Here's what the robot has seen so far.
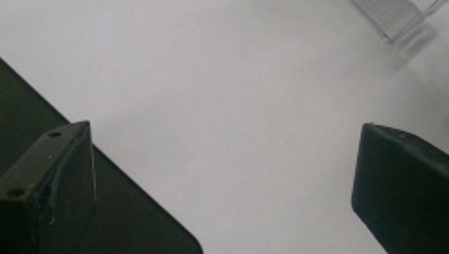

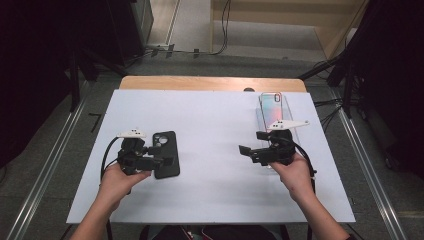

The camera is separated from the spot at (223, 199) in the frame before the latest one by 208mm.
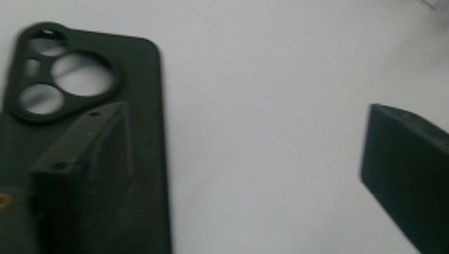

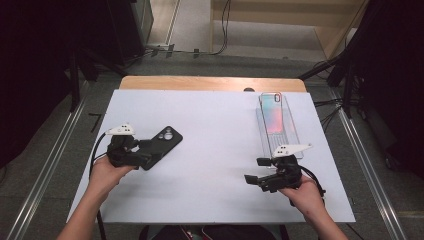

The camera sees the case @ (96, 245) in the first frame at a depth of 156mm.
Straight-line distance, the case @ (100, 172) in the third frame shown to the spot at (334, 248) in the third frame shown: 148mm.
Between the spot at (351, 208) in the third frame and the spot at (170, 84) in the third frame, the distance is 125mm.
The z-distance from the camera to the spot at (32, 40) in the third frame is 187mm.
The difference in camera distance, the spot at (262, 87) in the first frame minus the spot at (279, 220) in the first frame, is 46mm.
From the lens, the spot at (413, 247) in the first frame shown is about 85mm away.
